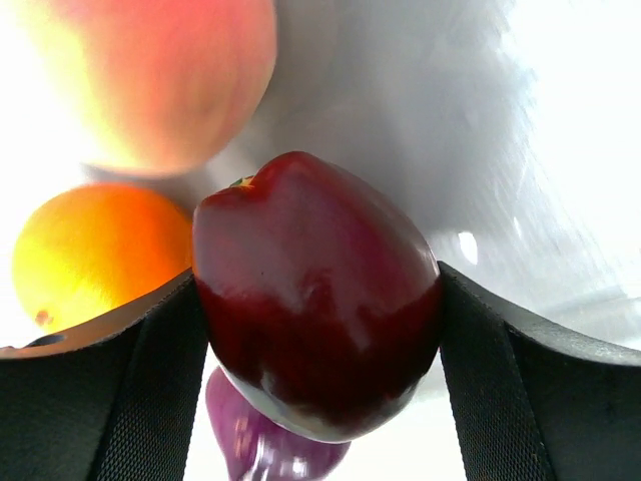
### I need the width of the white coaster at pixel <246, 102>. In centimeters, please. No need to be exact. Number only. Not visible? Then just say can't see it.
can't see it

### What's the minimum gripper opening that fits around the dark red fruit at pixel <315, 291>? In centimeters, please. No need to be exact. Number only. Not visible? Then just say can't see it.
7

